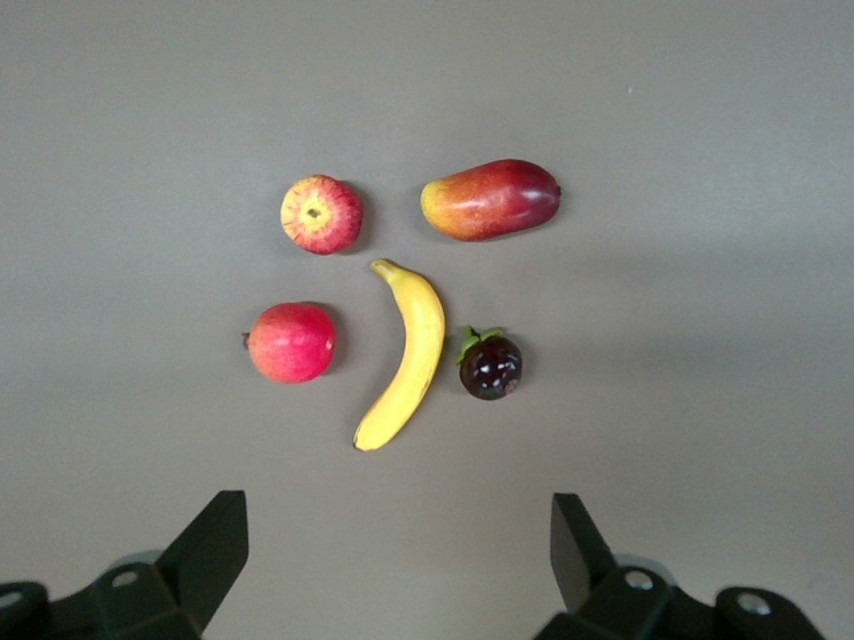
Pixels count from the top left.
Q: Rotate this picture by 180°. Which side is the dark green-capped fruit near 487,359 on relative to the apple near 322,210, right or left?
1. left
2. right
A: 1
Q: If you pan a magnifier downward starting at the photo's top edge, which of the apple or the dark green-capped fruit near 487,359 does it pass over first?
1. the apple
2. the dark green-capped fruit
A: 1
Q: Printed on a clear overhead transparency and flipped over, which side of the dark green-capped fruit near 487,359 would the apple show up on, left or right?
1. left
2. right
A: 2
